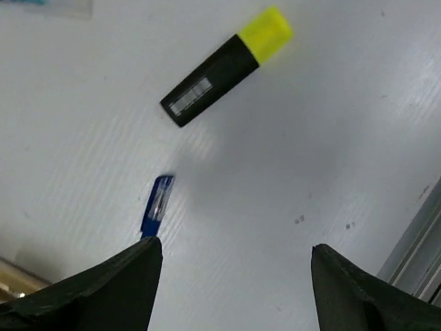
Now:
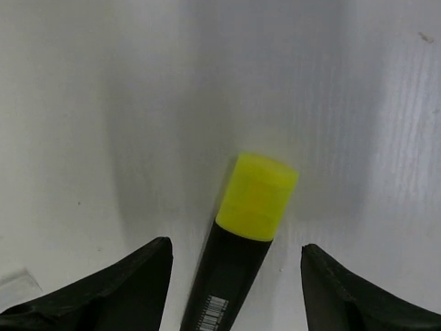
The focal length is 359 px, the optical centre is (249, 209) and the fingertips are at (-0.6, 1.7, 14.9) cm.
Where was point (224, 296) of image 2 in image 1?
[212, 82]
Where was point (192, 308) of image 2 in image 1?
[186, 80]
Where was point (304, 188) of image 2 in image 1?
[290, 55]
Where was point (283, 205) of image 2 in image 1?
[278, 47]
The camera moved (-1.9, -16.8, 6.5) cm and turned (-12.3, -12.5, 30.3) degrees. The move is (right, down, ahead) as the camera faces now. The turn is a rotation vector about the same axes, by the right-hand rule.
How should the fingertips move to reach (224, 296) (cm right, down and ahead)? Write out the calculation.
Match in image 1: (212, 82)
Lens distortion: small
With the camera's turn undone = (212, 82) rotated by (12.3, 12.5, -30.3) degrees = (202, 13)
Shift in y = 13 - 296 = -283 px
Pixels from centre = 13 - 209 = -196 px
Depth = (focal length × move down - pixels from centre × move ahead) / shift = (359 × (-16.8) - (-196) × 6.5) / (-283) = (-6031.2 - (-1274)) / (-283) = -4757.2 / (-283) = 16.8 cm
Right of the camera = (x - centre x) × depth / focal length = (224 - 249) × 16.8 / 359 = -1.2 cm
Down from the camera = (y - centre y) × depth / focal length = (296 - 209) × 16.8 / 359 = 4.1 cm
Offset = (right, down, depth) - fingertips = (-1.2, 4.1, 16.8) - (-0.6, 1.7, 14.9) = (-0.6, 2.4, 1.9) cm
Would the fingertips close on that exact spot? no
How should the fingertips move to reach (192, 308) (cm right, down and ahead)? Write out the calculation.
Match in image 1: (186, 80)
Lens distortion: small
With the camera's turn undone = (186, 80) rotated by (12.3, 12.5, -30.3) degrees = (179, 28)
Shift in y = 28 - 308 = -280 px
Pixels from centre = 28 - 209 = -181 px
Depth = (focal length × move down - pixels from centre × move ahead) / shift = (359 × (-16.8) - (-181) × 6.5) / (-280) = (-6031.2 - (-1176.5)) / (-280) = -4854.7 / (-280) = 17.3 cm
Right of the camera = (x - centre x) × depth / focal length = (192 - 249) × 17.3 / 359 = -2.7 cm
Down from the camera = (y - centre y) × depth / focal length = (308 - 209) × 17.3 / 359 = 4.8 cm
Offset = (right, down, depth) - fingertips = (-2.7, 4.8, 17.3) - (-0.6, 1.7, 14.9) = (-2.1, 3.1, 2.4) cm
Would the fingertips close on that exact spot? no
